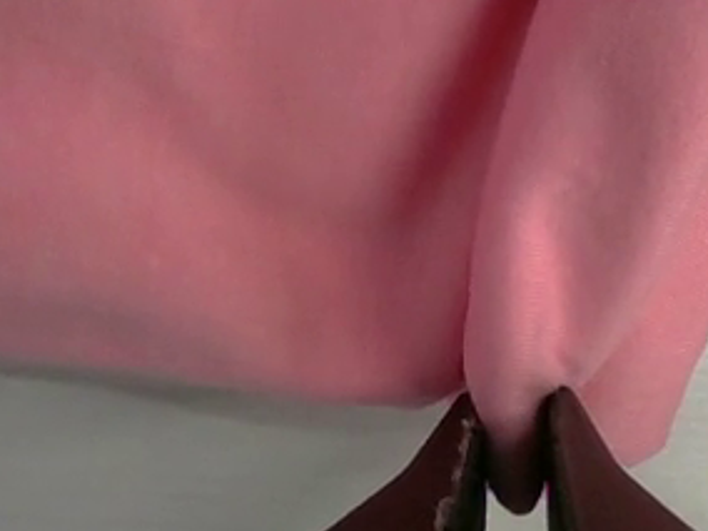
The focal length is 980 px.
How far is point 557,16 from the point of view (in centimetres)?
13.6

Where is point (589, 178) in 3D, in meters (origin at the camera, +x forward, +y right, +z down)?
(0.140, 0.034, -0.013)

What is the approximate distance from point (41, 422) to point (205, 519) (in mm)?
31

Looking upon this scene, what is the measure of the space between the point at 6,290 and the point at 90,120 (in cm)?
2.6

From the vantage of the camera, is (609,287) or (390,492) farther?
(609,287)

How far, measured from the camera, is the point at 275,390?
155 mm

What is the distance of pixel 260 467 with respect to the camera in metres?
0.162

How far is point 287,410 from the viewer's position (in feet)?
0.525

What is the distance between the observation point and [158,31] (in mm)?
130

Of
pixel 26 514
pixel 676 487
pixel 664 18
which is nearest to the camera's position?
pixel 664 18

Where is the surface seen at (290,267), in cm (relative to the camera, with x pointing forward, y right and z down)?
(14.8, -0.9, 0.0)

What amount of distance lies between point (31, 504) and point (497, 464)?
0.226ft

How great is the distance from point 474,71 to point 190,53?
0.134 feet

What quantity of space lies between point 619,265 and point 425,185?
32 millimetres

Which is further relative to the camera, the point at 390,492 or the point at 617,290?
the point at 617,290

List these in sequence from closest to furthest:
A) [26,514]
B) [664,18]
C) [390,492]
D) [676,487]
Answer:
[390,492] → [664,18] → [26,514] → [676,487]

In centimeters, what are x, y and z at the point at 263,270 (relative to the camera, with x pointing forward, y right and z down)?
(14.7, -1.3, 0.1)

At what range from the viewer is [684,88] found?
0.135 m

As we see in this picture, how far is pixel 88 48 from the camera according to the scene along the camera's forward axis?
12.9 centimetres

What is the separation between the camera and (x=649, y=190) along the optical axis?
139mm

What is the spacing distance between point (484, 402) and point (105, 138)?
0.063 metres

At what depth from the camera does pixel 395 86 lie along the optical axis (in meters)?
0.142

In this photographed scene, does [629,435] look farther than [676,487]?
No
